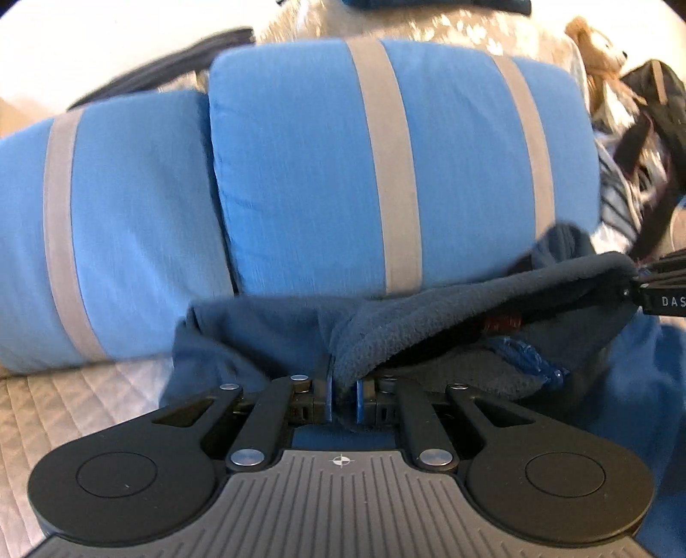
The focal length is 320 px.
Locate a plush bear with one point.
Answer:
(596, 43)

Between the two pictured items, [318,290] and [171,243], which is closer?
[171,243]

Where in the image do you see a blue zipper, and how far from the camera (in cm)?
[531, 360], 14.5 cm

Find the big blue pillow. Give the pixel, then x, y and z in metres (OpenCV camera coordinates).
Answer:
(300,171), at (-0.041, -0.123, 0.318)

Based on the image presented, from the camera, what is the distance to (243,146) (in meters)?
0.308

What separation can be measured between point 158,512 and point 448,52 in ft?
1.604

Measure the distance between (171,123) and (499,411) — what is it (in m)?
0.393

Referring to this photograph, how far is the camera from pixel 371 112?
312 millimetres

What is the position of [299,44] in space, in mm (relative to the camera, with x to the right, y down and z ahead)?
(-51, -303, 309)

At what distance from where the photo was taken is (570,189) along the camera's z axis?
0.372 metres

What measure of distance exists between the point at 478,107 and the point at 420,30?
21.0 centimetres

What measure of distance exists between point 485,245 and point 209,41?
19.26 inches

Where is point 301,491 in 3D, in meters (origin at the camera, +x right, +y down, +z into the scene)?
(-0.007, 0.037, 0.051)

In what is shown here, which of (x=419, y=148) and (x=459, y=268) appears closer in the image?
(x=419, y=148)

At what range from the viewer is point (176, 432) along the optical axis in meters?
0.064

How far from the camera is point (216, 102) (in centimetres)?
30.1

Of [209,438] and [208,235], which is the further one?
[208,235]

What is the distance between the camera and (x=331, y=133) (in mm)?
313

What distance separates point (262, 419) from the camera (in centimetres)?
7.4

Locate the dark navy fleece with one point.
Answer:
(429, 335)

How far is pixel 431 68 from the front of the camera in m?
0.315
